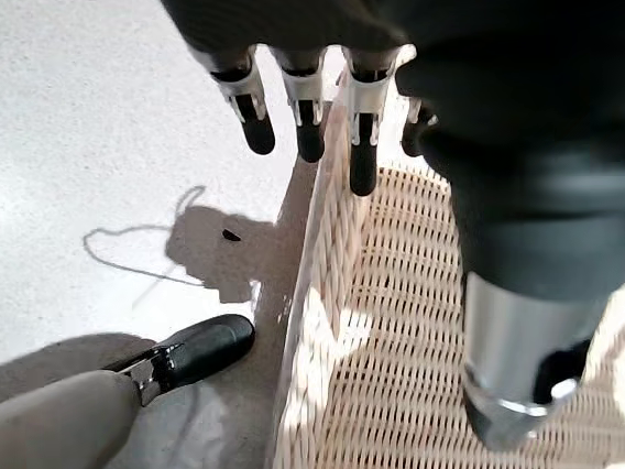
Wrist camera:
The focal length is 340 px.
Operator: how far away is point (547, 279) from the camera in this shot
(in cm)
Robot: About 6 cm.
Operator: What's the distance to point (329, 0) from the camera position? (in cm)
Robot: Point (329, 0) sits about 6 cm away.
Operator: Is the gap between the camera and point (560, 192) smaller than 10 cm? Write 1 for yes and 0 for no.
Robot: 1
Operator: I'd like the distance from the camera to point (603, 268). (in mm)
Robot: 58 mm, roughly.
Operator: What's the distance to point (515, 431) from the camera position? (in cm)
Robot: Roughly 9 cm.
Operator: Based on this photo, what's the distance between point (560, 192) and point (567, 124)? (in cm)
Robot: About 1 cm.
